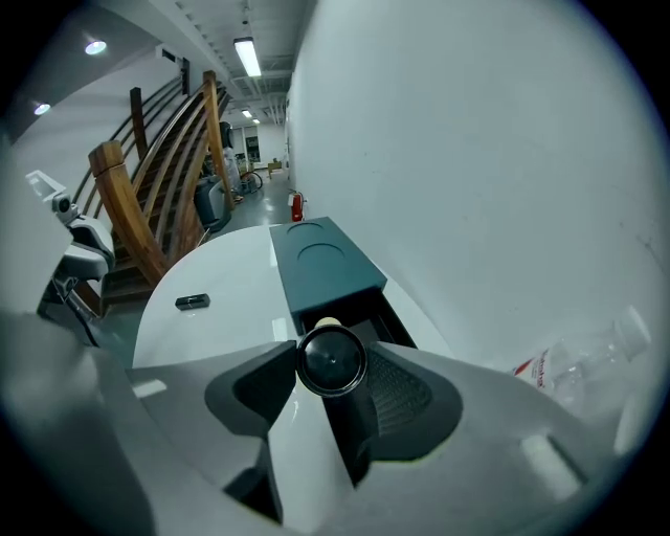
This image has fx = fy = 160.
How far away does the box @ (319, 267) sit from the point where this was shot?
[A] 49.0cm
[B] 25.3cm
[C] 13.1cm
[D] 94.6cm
B
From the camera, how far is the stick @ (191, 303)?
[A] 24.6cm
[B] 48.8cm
A
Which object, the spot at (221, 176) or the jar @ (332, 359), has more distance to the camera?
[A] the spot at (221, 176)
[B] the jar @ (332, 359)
A
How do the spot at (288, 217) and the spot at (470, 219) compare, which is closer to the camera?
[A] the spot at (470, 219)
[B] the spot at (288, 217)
A
